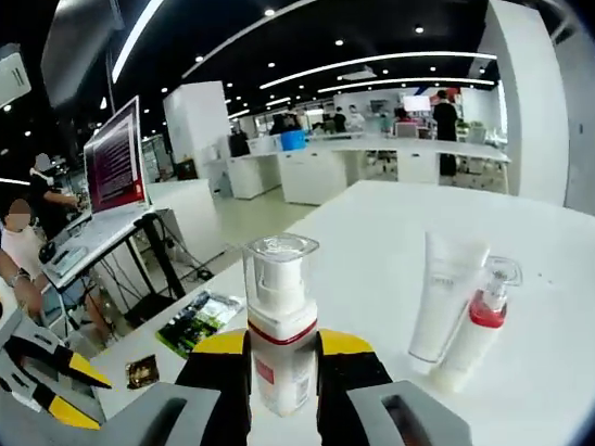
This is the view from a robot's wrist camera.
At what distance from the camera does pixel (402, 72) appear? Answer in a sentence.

Along the camera's viewing axis, pixel (402, 72) is 4.54m out.

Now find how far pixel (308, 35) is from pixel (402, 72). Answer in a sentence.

The estimated distance from pixel (308, 35) to pixel (402, 72) is 3.05m.

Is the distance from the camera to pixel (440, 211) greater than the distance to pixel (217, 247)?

No.

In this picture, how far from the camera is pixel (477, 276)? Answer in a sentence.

The depth at pixel (477, 276) is 0.14m.

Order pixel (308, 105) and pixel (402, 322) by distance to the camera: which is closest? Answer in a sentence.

Pixel (308, 105) and pixel (402, 322) differ in depth, and the closer of them is pixel (402, 322).

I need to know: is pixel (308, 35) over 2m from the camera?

Yes.

